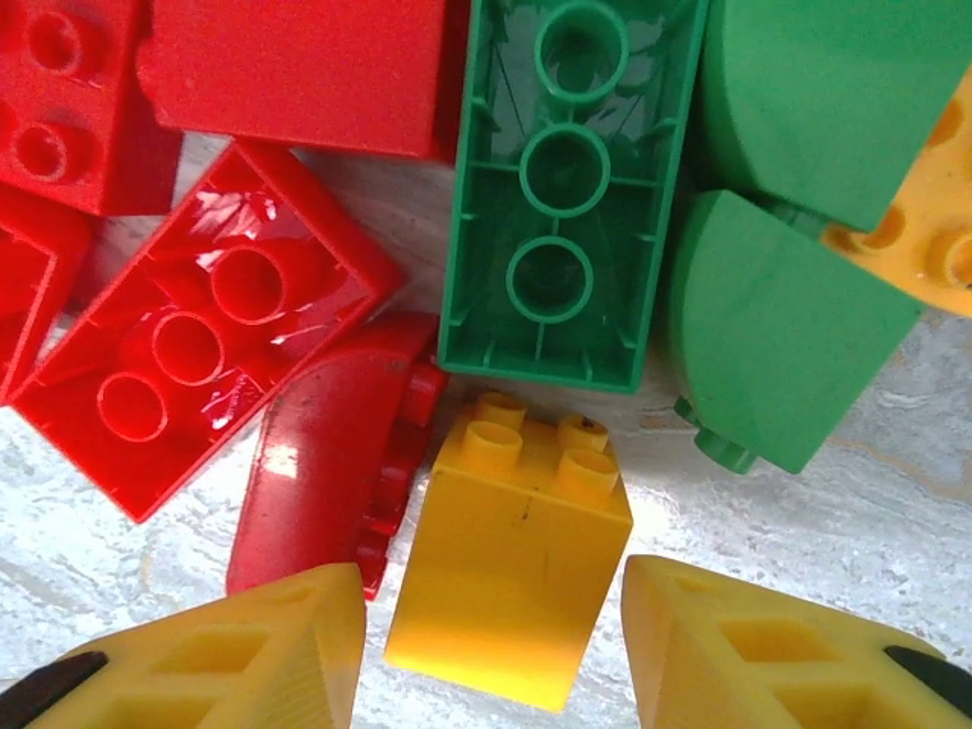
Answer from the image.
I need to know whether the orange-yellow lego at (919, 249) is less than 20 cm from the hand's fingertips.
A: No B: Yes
B
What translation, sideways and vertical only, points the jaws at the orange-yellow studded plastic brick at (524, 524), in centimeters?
right: 0.5 cm and up: 1.1 cm
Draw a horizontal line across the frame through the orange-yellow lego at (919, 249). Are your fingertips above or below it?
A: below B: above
A
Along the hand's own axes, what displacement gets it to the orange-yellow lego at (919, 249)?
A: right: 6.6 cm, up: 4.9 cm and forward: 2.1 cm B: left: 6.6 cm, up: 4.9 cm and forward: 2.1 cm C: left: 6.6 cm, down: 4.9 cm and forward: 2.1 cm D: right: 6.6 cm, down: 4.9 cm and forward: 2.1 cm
A
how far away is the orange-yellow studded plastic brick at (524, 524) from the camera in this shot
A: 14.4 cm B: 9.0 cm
B
